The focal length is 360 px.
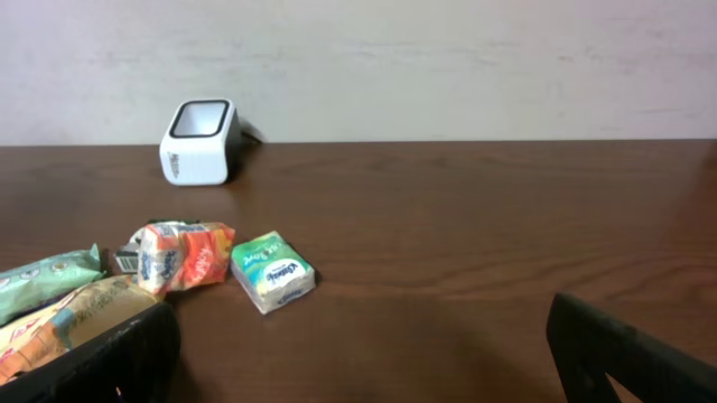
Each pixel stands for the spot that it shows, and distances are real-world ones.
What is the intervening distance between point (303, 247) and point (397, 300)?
12.0 cm

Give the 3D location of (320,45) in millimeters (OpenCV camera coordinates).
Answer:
(-51, -231, 541)

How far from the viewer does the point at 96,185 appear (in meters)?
0.53

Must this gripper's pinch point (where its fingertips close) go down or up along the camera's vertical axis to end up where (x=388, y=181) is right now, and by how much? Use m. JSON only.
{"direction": "up", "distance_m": 0.059}

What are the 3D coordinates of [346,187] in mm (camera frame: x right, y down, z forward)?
(-11, -17, 487)

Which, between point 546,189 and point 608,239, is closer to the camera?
point 608,239

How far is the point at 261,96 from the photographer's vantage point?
1.924 ft

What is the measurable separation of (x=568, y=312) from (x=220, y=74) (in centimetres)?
59.6

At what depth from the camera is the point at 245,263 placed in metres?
0.32

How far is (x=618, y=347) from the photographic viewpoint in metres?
0.07

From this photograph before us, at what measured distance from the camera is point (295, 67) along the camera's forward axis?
560 mm

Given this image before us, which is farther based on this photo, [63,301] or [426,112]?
[426,112]

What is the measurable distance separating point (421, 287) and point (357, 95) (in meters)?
0.35

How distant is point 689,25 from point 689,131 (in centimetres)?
17.0

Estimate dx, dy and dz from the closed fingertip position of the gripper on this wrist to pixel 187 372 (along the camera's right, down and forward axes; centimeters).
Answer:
(-12.4, 9.3, 17.2)

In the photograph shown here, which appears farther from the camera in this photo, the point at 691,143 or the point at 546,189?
the point at 691,143

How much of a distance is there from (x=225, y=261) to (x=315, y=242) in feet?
0.31

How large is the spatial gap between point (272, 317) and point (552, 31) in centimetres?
53.1

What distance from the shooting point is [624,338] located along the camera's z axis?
0.07 m

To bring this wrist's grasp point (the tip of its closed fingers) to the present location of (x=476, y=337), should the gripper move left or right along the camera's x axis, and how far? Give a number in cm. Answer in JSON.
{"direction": "right", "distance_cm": 9.4}

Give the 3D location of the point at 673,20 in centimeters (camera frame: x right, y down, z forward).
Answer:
(44.2, -24.9, 50.0)

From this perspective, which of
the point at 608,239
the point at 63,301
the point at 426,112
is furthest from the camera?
the point at 426,112

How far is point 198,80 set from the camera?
0.58m

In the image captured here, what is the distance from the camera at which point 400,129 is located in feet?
1.98

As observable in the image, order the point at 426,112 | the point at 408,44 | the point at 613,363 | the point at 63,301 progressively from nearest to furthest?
the point at 613,363 < the point at 63,301 < the point at 408,44 < the point at 426,112

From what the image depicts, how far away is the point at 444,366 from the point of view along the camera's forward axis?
26.2 cm

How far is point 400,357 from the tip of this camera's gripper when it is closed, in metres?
0.20
